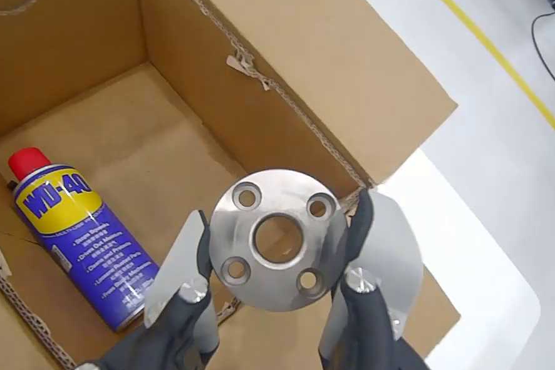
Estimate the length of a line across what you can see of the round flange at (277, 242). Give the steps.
Actual size ≈ 5.6 cm
Edges: (276, 310), (279, 169)
Apparent size = √((279 − 276)² + (310 − 169)²) = 141 px
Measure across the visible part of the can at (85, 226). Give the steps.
Actual size ≈ 6.1 cm
Edges: (52, 254), (108, 208)
Apparent size = √((108 − 52)² + (254 − 208)²) = 72 px
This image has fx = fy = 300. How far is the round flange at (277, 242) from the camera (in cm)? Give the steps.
Distance from the camera = focal length × actual size ÷ apparent size = 300 × 5.6 ÷ 141 = 11.9 cm
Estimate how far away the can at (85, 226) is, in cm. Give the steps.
Distance from the camera = focal length × actual size ÷ apparent size = 300 × 6.1 ÷ 72 = 25.4 cm
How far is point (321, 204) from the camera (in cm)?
12.3
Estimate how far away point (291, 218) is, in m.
0.119
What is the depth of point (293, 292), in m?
0.116
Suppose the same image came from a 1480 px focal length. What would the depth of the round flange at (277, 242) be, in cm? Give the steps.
Distance from the camera = focal length × actual size ÷ apparent size = 1480 × 5.6 ÷ 141 = 58.8 cm
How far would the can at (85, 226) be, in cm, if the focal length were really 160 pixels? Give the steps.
Distance from the camera = focal length × actual size ÷ apparent size = 160 × 6.1 ÷ 72 = 13.6 cm
